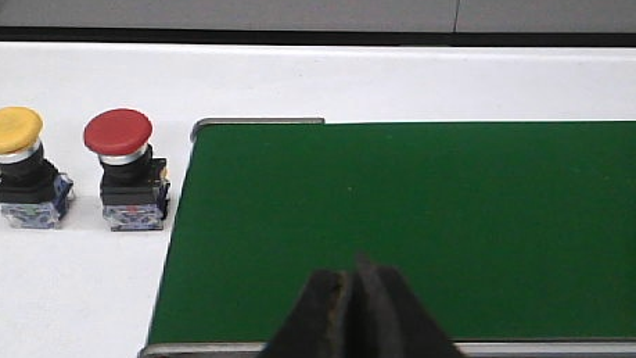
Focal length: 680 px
the red mushroom-head button grasp width = 3.7 centimeters.
direct distance the red mushroom-head button at pixel (118, 131)–the green conveyor belt at pixel (518, 225) = 23.1 centimeters.
the red mushroom-head button z distance from camera = 39.6 centimeters.
